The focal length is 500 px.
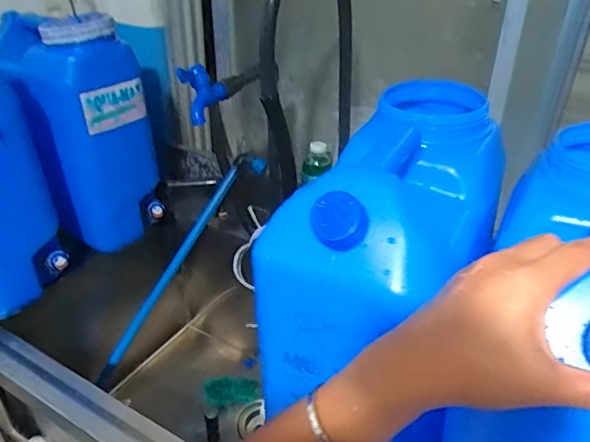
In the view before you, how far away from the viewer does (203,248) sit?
1.088 m

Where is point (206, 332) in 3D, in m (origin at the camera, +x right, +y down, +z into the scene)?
(-0.224, 0.282, 1.269)

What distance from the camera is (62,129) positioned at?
2.461ft

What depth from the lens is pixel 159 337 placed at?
1.108 m

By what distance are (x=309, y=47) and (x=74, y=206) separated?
1.788 feet

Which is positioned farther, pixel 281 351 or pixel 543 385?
pixel 281 351

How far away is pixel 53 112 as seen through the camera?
745mm

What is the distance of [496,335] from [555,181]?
0.229 metres

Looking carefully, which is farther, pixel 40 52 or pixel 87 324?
pixel 87 324

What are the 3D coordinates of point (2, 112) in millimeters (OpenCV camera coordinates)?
(-379, -141, 652)

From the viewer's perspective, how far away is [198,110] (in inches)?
27.37

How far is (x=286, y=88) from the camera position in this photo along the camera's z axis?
3.467 ft

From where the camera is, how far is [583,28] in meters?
0.623

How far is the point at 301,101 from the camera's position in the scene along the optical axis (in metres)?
1.077

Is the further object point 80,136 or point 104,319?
point 104,319

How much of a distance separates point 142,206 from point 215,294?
37.9 centimetres

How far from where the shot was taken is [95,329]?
1022 millimetres

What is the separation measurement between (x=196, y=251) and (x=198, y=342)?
285mm

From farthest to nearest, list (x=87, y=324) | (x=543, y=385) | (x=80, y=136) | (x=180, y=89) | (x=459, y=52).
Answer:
(x=180, y=89)
(x=87, y=324)
(x=459, y=52)
(x=80, y=136)
(x=543, y=385)

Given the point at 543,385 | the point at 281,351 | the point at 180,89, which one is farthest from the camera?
the point at 180,89

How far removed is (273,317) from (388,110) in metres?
0.246

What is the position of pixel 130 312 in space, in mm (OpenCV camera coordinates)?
(-347, 193, 1059)

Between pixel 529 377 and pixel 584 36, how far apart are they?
0.526 m
